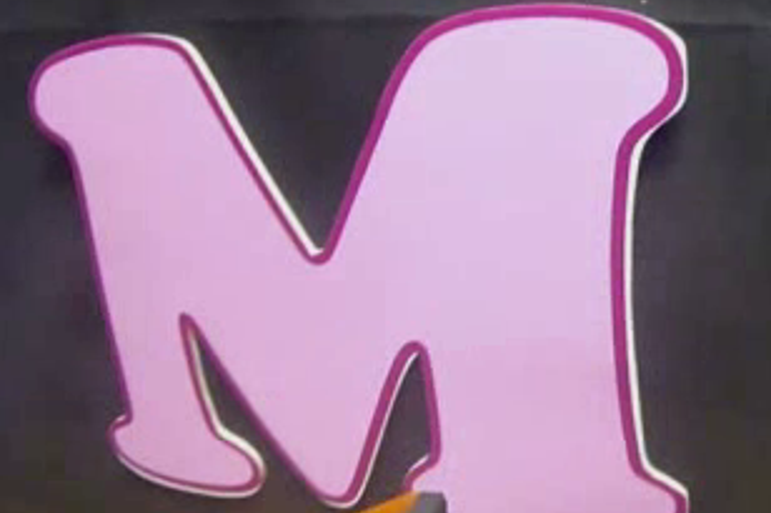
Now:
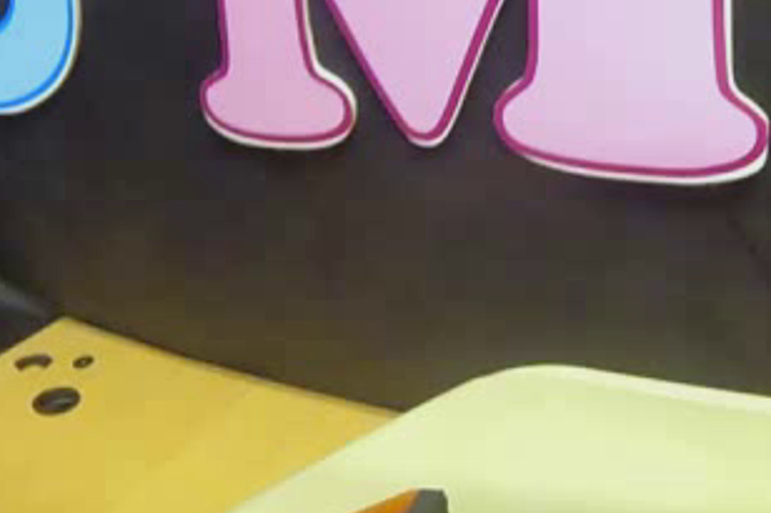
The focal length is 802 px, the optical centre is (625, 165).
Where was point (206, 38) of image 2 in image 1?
[107, 384]
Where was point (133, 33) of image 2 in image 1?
[38, 360]
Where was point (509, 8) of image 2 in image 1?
[407, 394]
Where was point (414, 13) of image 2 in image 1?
[310, 392]
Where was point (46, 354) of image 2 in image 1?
out of view
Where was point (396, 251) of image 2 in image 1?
out of view
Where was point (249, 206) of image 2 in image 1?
out of view
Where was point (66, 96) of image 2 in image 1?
out of view
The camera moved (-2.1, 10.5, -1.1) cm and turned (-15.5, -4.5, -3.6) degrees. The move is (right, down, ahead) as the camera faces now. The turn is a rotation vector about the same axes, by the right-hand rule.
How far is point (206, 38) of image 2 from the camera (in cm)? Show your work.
Match in image 1: (107, 384)
Lens distortion: too large to triangulate
Depth by eye ≈ 44.7 cm
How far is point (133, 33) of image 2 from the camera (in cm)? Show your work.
Match in image 1: (38, 360)
Lens distortion: too large to triangulate
Depth by eye ≈ 45.6 cm
